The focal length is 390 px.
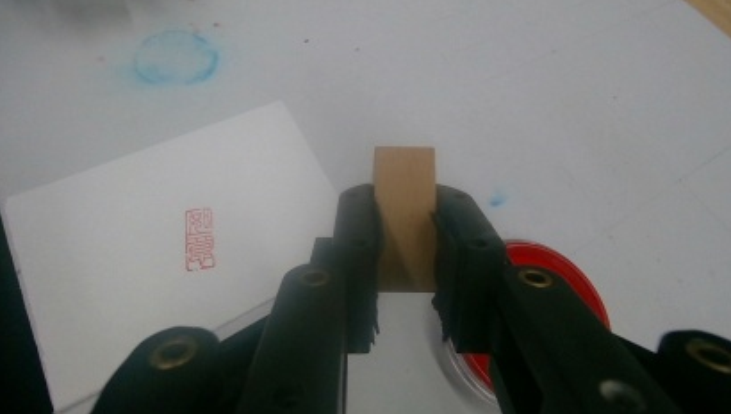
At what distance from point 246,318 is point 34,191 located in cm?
12.4

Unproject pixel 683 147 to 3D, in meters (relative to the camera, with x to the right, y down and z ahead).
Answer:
(0.210, -0.040, 0.252)

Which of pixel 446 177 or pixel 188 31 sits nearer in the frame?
pixel 446 177

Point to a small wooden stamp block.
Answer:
(403, 215)

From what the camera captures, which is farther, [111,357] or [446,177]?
[446,177]

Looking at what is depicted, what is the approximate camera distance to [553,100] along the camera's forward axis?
255 millimetres

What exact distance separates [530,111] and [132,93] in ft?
0.790

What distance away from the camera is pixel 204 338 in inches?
2.45

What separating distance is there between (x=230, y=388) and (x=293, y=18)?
9.94 inches

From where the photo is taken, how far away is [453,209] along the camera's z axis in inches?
3.61

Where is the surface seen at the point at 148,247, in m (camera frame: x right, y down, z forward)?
(-0.104, 0.019, 0.186)

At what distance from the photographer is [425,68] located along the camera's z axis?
253 millimetres

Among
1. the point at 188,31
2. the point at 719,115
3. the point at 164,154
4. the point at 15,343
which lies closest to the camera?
the point at 15,343

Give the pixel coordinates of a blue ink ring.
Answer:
(175, 57)

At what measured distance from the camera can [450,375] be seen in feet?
0.580

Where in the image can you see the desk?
(546,74)

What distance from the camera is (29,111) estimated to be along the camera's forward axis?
0.685ft

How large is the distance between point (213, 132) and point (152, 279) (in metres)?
0.084

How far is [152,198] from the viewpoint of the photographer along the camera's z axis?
0.196 meters

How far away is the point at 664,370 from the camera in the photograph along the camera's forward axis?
0.059 m
